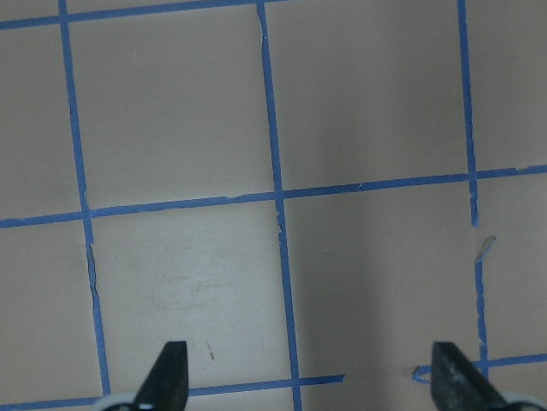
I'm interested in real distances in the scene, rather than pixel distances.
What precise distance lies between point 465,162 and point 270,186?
24.1 cm

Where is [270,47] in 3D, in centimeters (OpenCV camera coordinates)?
(-0.3, -18.7, 47.9)

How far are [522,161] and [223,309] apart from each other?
1.358 feet

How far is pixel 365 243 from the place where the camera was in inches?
19.77

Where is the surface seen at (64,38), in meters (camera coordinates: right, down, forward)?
(-0.247, -0.197, 0.479)

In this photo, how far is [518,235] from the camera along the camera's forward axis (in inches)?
19.77

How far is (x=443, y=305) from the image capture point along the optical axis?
51.0 centimetres

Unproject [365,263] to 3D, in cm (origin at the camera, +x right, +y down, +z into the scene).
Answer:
(11.6, 7.2, 50.5)

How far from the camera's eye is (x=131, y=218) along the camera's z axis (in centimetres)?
50.0

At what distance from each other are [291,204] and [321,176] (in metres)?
0.050

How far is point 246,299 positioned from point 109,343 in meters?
0.183

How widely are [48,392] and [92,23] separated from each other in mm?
460

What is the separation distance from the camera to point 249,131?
48.9 cm

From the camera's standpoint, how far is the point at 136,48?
1.574 ft

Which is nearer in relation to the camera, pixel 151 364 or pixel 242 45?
pixel 242 45

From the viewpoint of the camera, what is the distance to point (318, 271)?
505 millimetres

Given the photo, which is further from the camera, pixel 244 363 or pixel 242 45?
pixel 244 363

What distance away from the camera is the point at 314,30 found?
477 millimetres

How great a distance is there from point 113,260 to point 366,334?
0.331 m

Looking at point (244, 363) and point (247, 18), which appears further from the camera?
point (244, 363)

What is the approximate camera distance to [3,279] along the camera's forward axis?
50.6 centimetres
